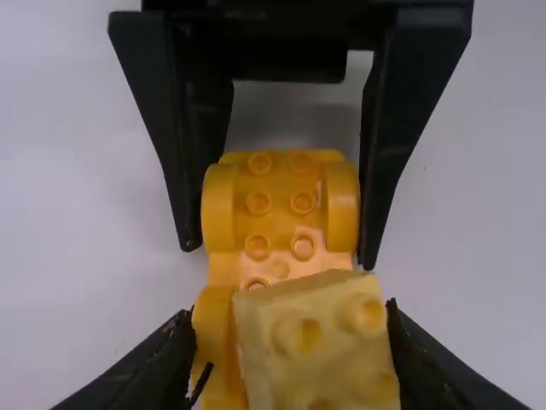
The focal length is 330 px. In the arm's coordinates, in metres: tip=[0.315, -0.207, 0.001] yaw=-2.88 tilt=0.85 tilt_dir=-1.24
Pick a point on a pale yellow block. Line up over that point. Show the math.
Pale yellow block: pixel (316, 351)
Spot straight below the gripper: (282, 329)
Gap right in the picture ~ 0.009 m
Gap up in the picture ~ -0.005 m
Picture right, in the arm's axes = (cos(yaw), sin(yaw)) = (cos(-2.88), sin(-2.88)) = (-0.966, -0.259)
Picture up, in the arm's axes = (-sin(yaw), cos(yaw)) = (0.259, -0.966)
Move = gap right * picture right + gap up * picture up = 0.009 * (-0.966, -0.259) + (-0.005) * (0.259, -0.966) = (-0.010, 0.002) m
New position = tip + move = (0.315, -0.207) + (-0.010, 0.002) = (0.305, -0.205) m
Distance to move = sqrt((-0.010)**2 + 0.002**2) = 0.010 m
Already lined up (within 0.02 m)? 0.010 < 0.02, so yes
